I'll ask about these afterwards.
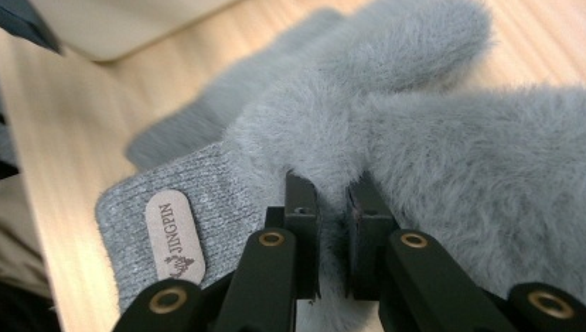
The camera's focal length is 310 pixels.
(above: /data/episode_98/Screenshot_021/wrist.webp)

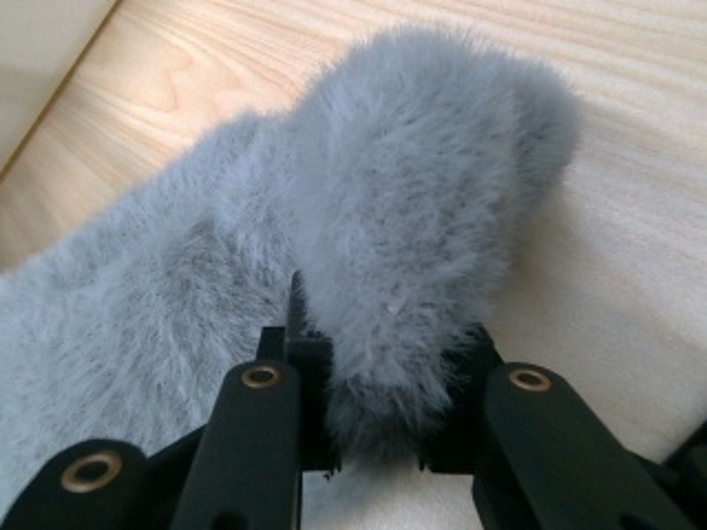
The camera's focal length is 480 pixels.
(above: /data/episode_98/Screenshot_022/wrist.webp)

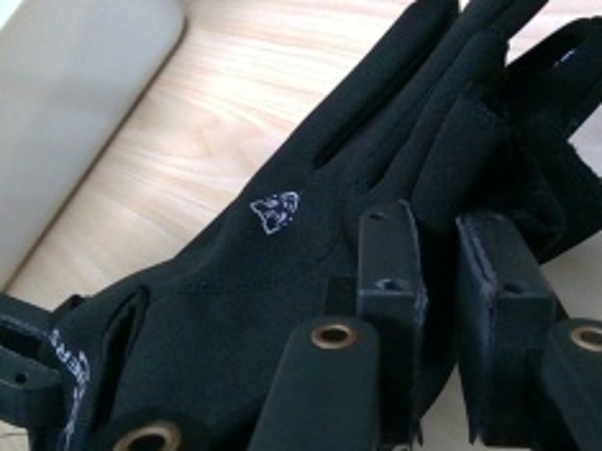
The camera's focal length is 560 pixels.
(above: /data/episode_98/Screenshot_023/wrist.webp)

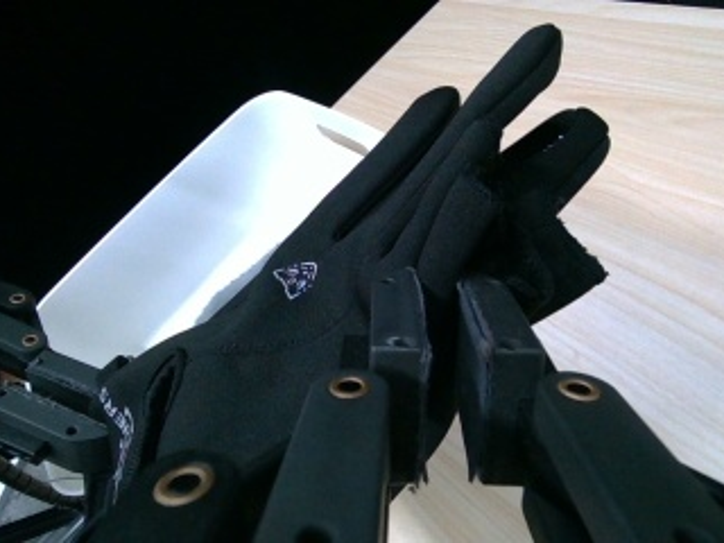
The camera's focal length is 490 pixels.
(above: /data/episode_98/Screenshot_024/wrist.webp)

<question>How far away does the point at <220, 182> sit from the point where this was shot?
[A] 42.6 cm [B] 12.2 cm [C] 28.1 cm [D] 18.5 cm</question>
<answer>A</answer>
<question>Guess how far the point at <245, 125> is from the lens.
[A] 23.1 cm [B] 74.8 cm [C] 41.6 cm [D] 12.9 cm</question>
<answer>C</answer>
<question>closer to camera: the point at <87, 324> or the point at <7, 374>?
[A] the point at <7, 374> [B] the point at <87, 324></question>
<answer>A</answer>
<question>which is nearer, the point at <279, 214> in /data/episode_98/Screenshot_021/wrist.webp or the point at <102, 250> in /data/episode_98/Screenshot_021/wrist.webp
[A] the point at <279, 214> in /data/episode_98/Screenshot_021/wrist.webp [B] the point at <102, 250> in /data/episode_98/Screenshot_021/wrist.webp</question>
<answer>A</answer>
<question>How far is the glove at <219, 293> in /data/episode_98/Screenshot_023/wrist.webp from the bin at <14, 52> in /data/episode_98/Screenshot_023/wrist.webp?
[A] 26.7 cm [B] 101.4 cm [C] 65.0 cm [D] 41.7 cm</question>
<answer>A</answer>
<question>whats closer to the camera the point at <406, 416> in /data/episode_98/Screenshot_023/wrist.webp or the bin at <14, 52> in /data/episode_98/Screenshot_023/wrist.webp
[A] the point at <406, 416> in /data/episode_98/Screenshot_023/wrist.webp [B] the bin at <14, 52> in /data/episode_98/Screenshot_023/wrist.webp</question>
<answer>A</answer>
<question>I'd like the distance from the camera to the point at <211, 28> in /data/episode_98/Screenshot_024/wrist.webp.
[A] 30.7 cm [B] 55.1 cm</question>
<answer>B</answer>
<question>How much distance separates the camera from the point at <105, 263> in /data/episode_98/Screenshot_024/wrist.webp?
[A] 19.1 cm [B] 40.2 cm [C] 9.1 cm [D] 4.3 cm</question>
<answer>B</answer>
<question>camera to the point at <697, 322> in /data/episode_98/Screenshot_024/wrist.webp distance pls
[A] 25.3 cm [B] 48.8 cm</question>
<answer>A</answer>
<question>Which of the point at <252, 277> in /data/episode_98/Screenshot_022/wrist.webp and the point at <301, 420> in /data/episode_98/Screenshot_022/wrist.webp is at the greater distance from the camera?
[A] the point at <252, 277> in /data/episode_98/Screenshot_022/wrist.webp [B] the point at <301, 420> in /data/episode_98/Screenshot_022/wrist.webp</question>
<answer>A</answer>
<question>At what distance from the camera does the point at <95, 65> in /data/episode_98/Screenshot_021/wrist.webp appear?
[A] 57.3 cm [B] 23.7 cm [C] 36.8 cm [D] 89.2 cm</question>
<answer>B</answer>
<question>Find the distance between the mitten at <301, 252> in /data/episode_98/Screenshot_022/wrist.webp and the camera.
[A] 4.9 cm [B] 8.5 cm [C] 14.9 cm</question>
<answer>B</answer>
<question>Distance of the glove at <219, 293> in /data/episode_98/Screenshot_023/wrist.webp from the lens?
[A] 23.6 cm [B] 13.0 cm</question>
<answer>B</answer>
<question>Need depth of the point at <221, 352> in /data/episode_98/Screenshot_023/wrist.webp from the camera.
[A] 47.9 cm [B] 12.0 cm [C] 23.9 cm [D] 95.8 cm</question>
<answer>B</answer>
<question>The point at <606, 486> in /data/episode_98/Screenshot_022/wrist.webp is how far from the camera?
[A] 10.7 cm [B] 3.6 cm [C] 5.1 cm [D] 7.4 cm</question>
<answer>C</answer>
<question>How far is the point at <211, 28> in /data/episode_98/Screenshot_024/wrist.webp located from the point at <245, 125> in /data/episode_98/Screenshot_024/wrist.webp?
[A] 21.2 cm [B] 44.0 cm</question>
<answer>A</answer>
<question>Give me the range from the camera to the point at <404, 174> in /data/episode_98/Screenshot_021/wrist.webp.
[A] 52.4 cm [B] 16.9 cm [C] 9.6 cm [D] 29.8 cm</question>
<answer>C</answer>
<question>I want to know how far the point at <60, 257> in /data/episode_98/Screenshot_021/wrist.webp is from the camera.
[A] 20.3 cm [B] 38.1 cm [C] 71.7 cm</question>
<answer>A</answer>
